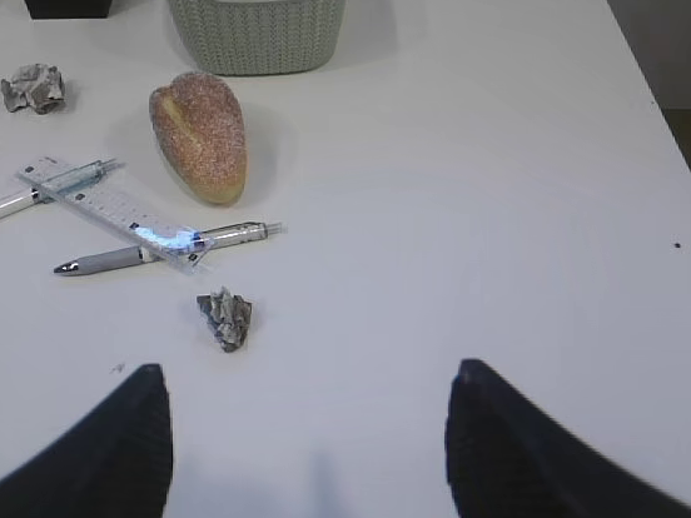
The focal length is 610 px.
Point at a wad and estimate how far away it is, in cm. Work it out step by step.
Location: (225, 318)
Endpoints: (217, 292), (245, 342)
Span in pixels = sqrt((245 - 217)^2 + (342 - 292)^2) = 57 px
Real span ≈ 3.4 cm
Depth = focal length * real span / span in pixels = 610 * 3.4 / 57 = 36.4 cm
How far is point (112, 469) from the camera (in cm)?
8.7
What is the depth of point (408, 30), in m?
0.571
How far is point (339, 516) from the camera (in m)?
0.310
